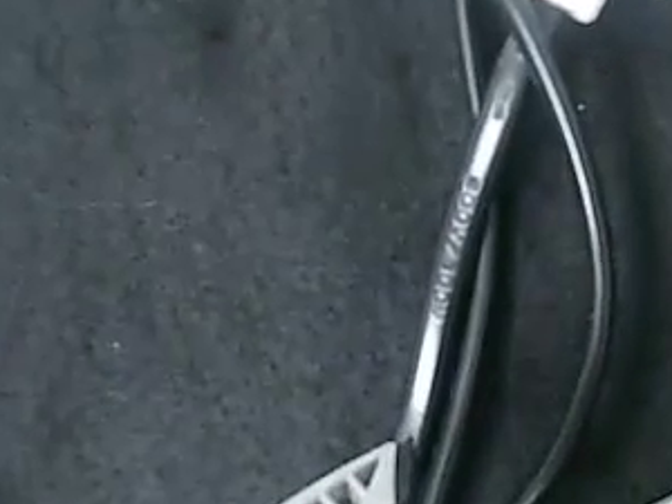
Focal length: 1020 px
Give me the depth of the point at (433,119).
A) 8 cm
B) 13 cm
B) 13 cm
Camera distance of the point at (596,169)?
A) 12 cm
B) 18 cm
C) 5 cm
D) 8 cm
A) 12 cm
I'd like the distance from the camera to the point at (39,180).
A) 15 cm
B) 26 cm
A) 15 cm
Estimate the camera's range to the point at (630,19).
A) 13 cm
B) 23 cm
A) 13 cm
Report the depth value at the point at (532,379).
A) 7 cm
B) 13 cm
B) 13 cm
At what distance from the camera does the point at (142,75) appear?
A) 15 cm
B) 7 cm
A) 15 cm
